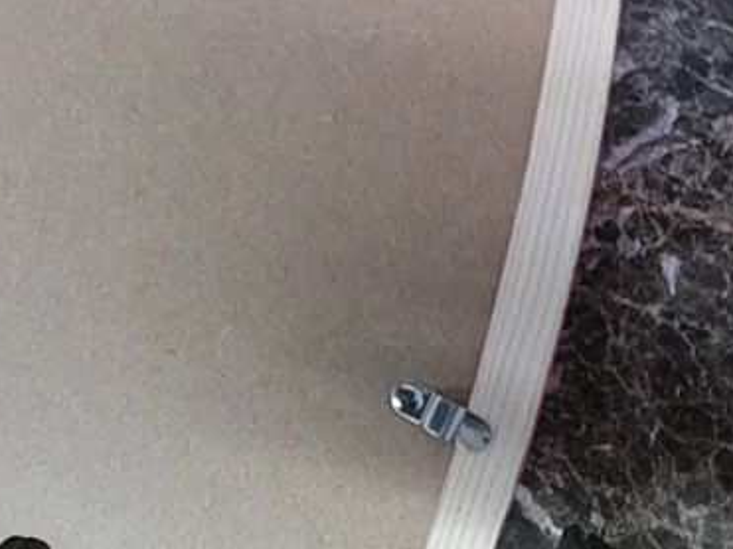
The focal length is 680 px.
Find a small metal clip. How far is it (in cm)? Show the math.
Pixel: (445, 421)
Edges: (394, 389), (487, 446)
Apparent span = sqrt((487 - 394)^2 + (446 - 389)^2) = 109 px
Physical span: about 2.4 cm
Distance = focal length * physical span / apparent span = 680 * 2.4 / 109 = 15.0 cm
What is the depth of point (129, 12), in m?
0.19
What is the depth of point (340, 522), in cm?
14.7
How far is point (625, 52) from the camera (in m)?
0.15
